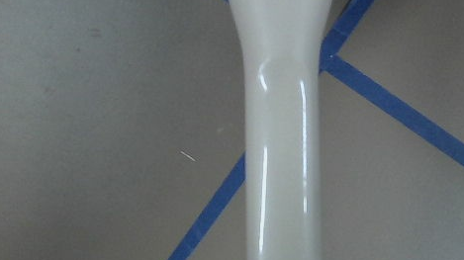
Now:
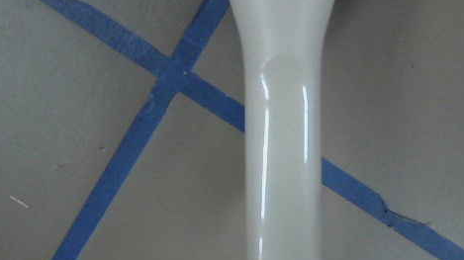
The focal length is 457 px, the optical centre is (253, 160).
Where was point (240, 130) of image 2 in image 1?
[372, 102]
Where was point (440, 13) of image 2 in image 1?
out of view
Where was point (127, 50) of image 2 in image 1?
hidden
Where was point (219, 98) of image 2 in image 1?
[357, 76]
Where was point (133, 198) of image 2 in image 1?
hidden
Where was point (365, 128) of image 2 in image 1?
out of view
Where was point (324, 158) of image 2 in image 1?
[438, 126]
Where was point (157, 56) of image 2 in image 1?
hidden
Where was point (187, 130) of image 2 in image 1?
[328, 101]
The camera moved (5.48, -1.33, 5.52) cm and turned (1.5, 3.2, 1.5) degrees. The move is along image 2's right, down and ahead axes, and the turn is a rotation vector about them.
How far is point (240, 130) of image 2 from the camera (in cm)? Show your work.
Match in image 1: (372, 102)
Lens distortion: small
Corrected for the turn = (372, 102) rotated by (-1.5, -3.2, -1.5) degrees = (343, 112)
Disparity in x = 343 − 240 = 103 px
Pixels from centre = 343 − 253 = 90 px
Depth = (focal length × move right − pixels from centre × move ahead) / disparity = (457 × 5.48 − 90 × 5.52) / 103 = (2504.36 − 496.8) / 103 = 2007.56 / 103 = 19.5 cm
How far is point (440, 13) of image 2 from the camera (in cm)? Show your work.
Match in image 1: out of view, so can't triangulate
Depth ≈ 17.7 cm
